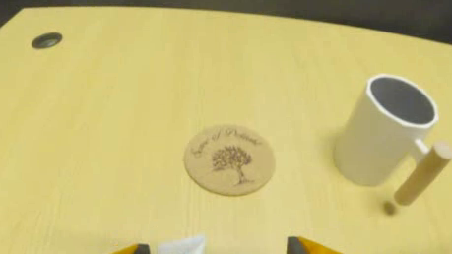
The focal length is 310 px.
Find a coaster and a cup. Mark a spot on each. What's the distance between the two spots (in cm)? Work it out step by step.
Coaster: pixel (227, 157), depth ~ 34.1 cm
Cup: pixel (394, 122), depth ~ 25.5 cm
Offset in the image plane ~ 16.0 cm
Depth offset = 34.1 - 25.5 = 8.6 cm
Straight-line distance = sqrt(offset in the image plane**2 + depth offset**2) = sqrt(16.0**2 + 8.6**2) = 18.2 cm
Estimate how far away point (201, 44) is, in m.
0.548
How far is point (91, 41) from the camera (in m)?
0.530
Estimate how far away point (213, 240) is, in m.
0.259
